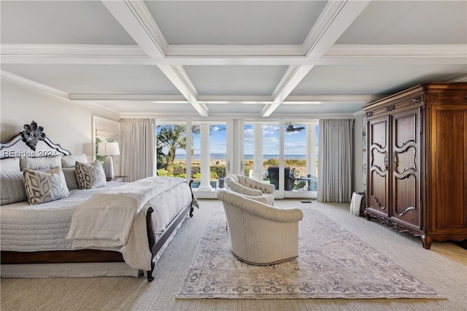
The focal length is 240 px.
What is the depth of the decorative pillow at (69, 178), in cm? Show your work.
Edges: (68, 167), (72, 189)
True size ≈ 35.7 cm
Apparent size = √((72 − 68)² + (189 − 167)²) = 22 px
Distance from the camera = focal length × true size ÷ apparent size = 240 × 35.7 ÷ 22 = 389.5 cm
